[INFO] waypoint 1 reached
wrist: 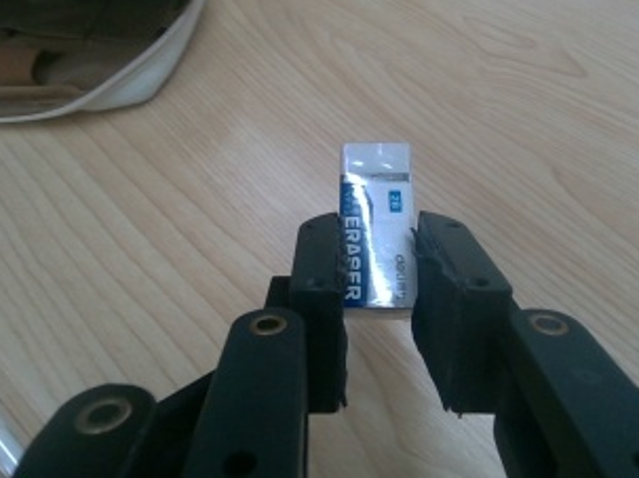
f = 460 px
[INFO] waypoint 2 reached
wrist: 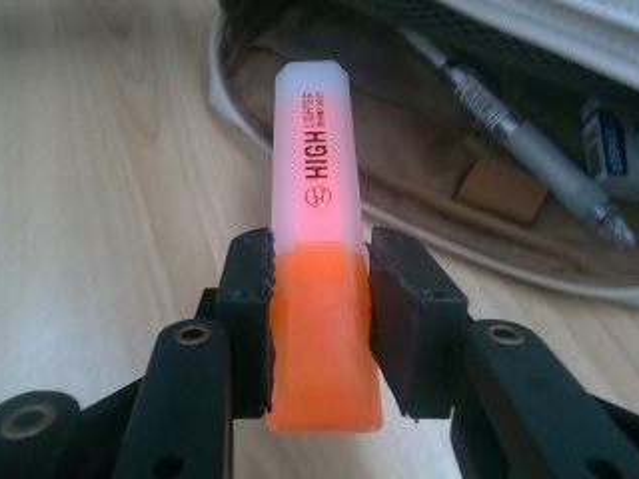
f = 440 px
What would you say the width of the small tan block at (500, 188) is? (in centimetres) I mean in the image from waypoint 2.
I'd estimate 2.6 centimetres.
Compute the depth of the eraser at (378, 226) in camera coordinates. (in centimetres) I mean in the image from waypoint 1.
Depth: 9.6 centimetres.
